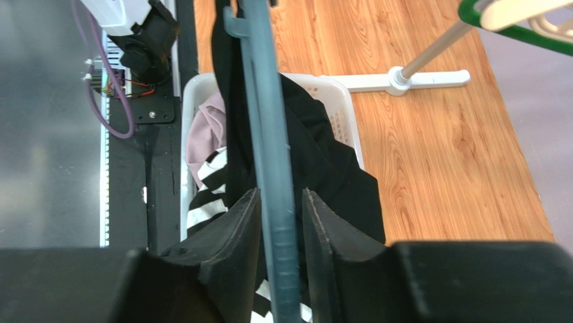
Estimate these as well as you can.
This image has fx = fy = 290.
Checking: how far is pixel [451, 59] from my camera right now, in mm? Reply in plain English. From the viewpoint of this photo, pixel [451, 59] is 695 millimetres away.
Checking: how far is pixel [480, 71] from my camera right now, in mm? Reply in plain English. From the viewpoint of this photo, pixel [480, 71] is 706 millimetres away.
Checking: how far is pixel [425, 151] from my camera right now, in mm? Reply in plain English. From the viewpoint of this photo, pixel [425, 151] is 607 millimetres away.
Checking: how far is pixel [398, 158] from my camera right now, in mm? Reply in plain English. From the viewpoint of this photo, pixel [398, 158] is 588 millimetres away.
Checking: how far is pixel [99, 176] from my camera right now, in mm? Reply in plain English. From the viewpoint of this photo, pixel [99, 176] is 460 millimetres away.
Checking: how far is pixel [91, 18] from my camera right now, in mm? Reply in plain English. From the viewpoint of this photo, pixel [91, 18] is 437 millimetres away.
